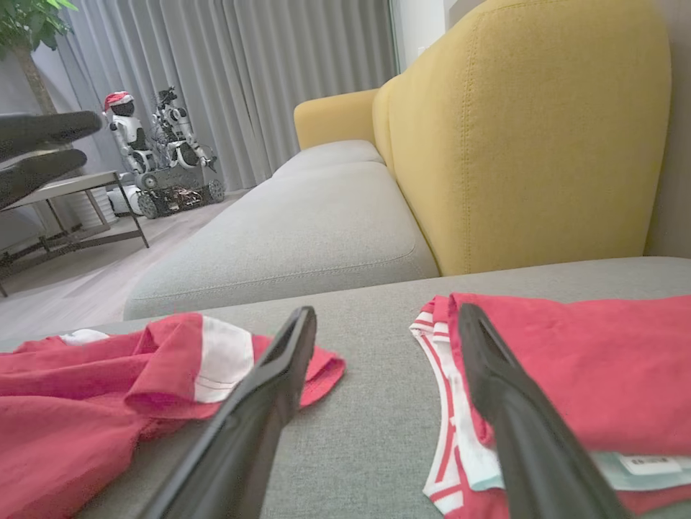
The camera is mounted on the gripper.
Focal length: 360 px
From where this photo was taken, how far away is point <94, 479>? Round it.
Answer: around 19 cm
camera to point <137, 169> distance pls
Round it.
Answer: around 338 cm
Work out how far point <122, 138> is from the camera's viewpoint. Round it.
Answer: around 338 cm
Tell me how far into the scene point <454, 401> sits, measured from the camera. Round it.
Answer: around 21 cm
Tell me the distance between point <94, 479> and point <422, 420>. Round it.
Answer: around 19 cm
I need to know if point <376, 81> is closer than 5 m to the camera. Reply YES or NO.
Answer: YES
